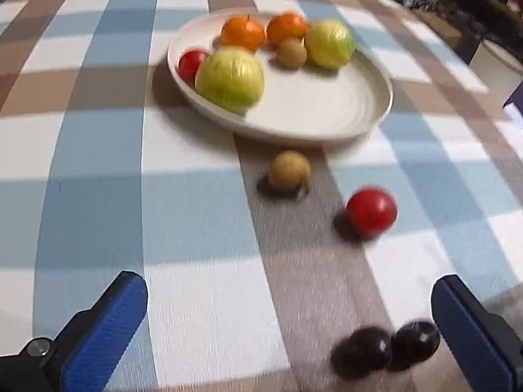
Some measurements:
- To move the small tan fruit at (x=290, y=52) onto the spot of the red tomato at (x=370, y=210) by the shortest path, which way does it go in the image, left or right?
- Right.
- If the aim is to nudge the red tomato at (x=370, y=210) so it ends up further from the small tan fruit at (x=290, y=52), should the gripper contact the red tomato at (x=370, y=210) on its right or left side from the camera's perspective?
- Left.
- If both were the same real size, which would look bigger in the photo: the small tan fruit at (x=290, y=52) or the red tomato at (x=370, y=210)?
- The red tomato.
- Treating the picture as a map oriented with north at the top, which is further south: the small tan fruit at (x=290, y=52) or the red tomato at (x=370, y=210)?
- The red tomato.
